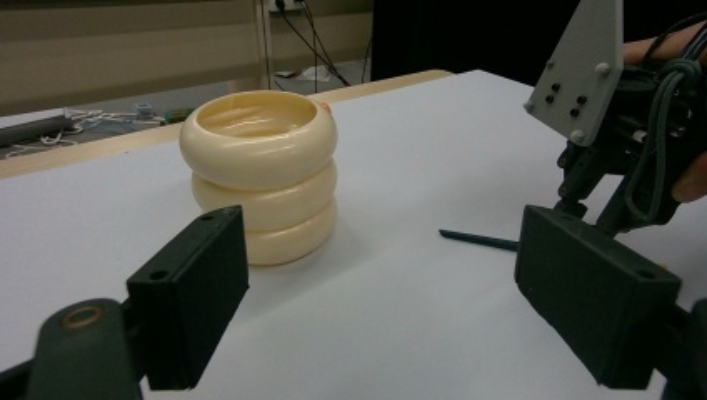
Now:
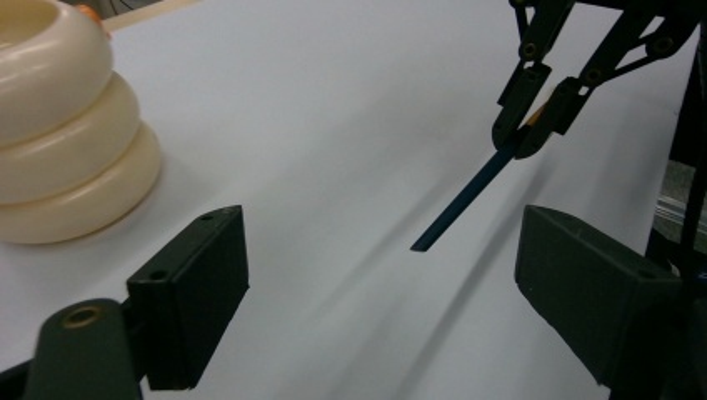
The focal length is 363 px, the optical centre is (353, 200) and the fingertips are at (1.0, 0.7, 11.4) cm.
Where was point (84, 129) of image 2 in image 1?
[309, 186]
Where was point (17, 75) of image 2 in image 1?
[294, 146]
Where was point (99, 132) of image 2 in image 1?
[315, 190]
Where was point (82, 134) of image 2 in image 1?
[308, 189]
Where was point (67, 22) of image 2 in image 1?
[320, 116]
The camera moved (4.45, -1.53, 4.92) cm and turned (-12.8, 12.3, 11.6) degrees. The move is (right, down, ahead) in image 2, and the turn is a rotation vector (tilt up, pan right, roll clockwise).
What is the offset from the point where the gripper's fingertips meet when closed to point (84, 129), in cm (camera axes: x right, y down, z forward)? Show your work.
Match in image 1: (309, 186)
Lens distortion: small
Without the rotation = (309, 186) rotated by (12.8, -12.3, -11.6) degrees = (213, 118)
Disparity in x = 213 - 84 = 129 px
Pixels from centre = 213 - 353 = -140 px
Depth = (focal length × move right - pixels from centre × move ahead) / disparity = (363 × 4.45 - (-140) × 4.92) / 129 = (1615.35 - (-688.8)) / 129 = 2304.15 / 129 = 17.9 cm
Right of the camera ≈ -13.4 cm
Down from the camera ≈ -3.6 cm
From the fingertips = (right, down, depth) - fingertips = (-13.4, -3.6, 17.9) - (1.0, 0.7, 11.4) = (-14.4, -4.3, 6.5) cm
Between the fingers? no
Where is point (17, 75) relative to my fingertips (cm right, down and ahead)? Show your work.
Match in image 1: (294, 146)
Lens distortion: small
Without the rotation = (294, 146) rotated by (12.8, -12.3, -11.6) degrees = (184, 76)
Disparity in x = 184 - 17 = 167 px
Pixels from centre = 184 - 353 = -169 px
Depth = (focal length × move right - pixels from centre × move ahead) / disparity = (363 × 4.45 - (-169) × 4.92) / 167 = (1615.35 - (-831.48)) / 167 = 2446.83 / 167 = 14.7 cm
Right of the camera = (x - centre x) × depth / focal length = (17 - 353) × 14.7 / 363 = -13.6 cm
Down from the camera = (y - centre y) × depth / focal length = (75 - 200) × 14.7 / 363 = -5.1 cm
From the fingertips = (right, down, depth) - fingertips = (-13.6, -5.1, 14.7) - (1.0, 0.7, 11.4) = (-14.6, -5.8, 3.3) cm
Between the fingers? no
